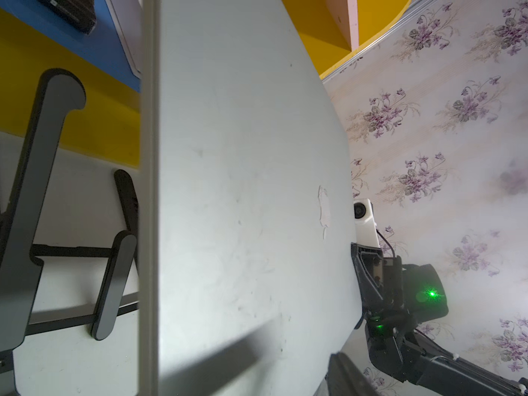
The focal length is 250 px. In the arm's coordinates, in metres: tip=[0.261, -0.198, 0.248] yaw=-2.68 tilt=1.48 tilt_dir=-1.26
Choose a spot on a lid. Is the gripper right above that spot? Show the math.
Lid: pixel (245, 195)
Where the gripper would land: (259, 365)
Error right in the picture ≈ -0.046 m
Error up in the picture ≈ 0.029 m
Picture right, in the arm's axes = (cos(yaw), sin(yaw)) = (cos(-2.68), sin(-2.68)) = (-0.895, -0.445)
Picture up, in the arm's axes = (-sin(yaw), cos(yaw)) = (0.445, -0.895)
Move = error right * picture right + error up * picture up = -0.046 * (-0.895, -0.445) + 0.029 * (0.445, -0.895) = (0.054, -0.005) m
New position = tip + move = (0.261, -0.198) + (0.054, -0.005) = (0.315, -0.203) m
Distance to move = sqrt(0.054^2 + (-0.005)^2) = 0.054 m
Lined up (within 0.02 m)? 0.054 >= 0.02, so no
